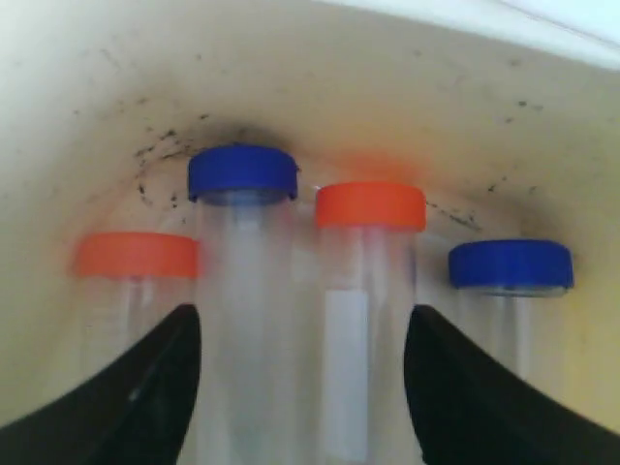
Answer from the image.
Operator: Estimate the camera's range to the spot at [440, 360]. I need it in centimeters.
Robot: The spot at [440, 360] sits about 9.8 cm away.
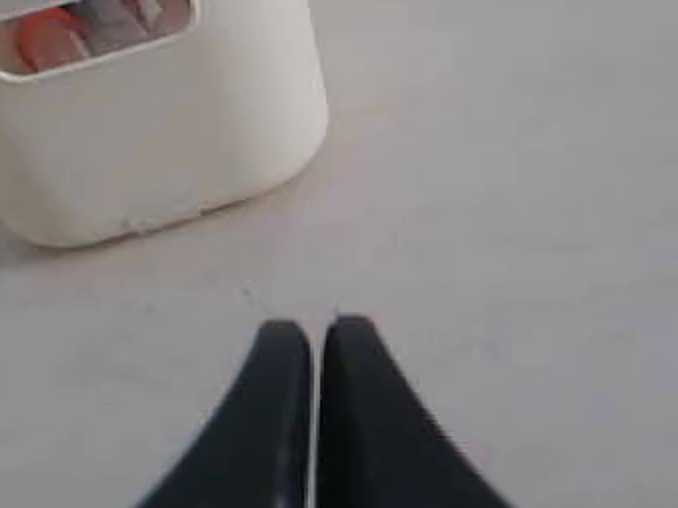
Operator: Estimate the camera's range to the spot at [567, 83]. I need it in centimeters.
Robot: The spot at [567, 83] sits about 44.4 cm away.
